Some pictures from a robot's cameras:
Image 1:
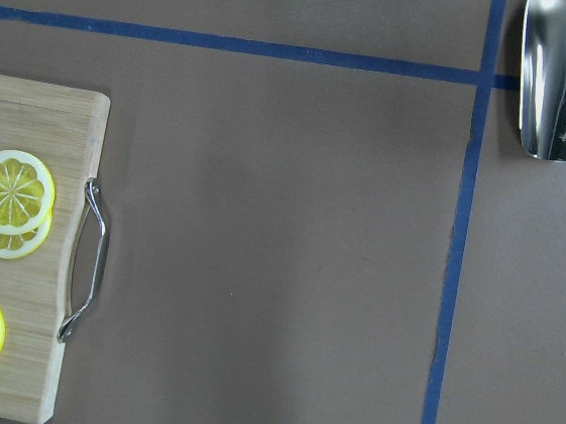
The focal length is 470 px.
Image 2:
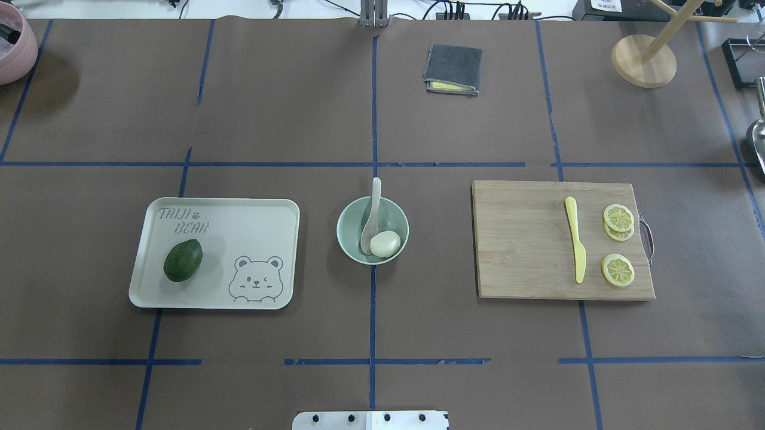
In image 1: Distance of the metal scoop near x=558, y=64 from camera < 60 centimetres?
Yep.

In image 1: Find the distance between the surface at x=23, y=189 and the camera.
32.6 centimetres.

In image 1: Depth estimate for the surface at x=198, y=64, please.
34.4 centimetres.

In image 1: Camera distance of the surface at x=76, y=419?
34.9 centimetres.

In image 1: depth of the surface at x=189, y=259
34.5 centimetres.

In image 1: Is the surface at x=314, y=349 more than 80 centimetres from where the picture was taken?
Nope.

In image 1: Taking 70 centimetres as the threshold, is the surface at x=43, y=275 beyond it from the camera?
Nope.

